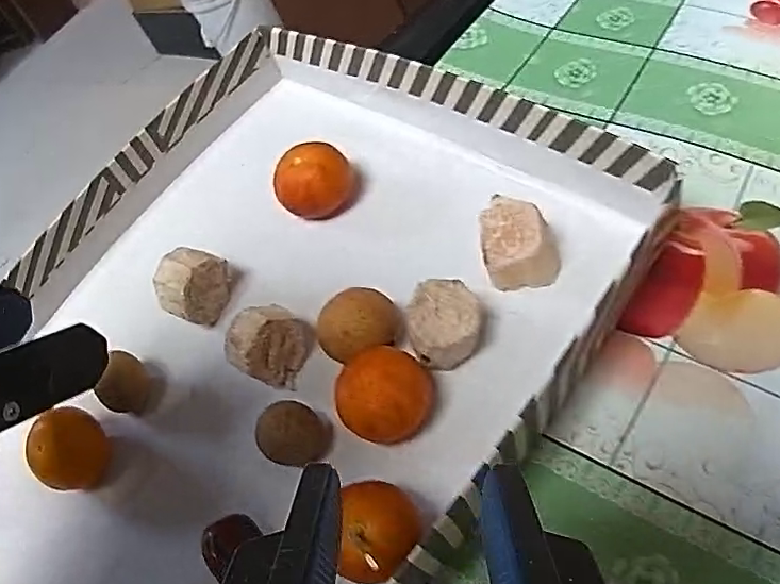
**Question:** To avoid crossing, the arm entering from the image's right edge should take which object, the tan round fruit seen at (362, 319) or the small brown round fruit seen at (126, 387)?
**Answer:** the tan round fruit

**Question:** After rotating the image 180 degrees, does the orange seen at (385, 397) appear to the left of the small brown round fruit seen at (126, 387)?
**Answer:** yes

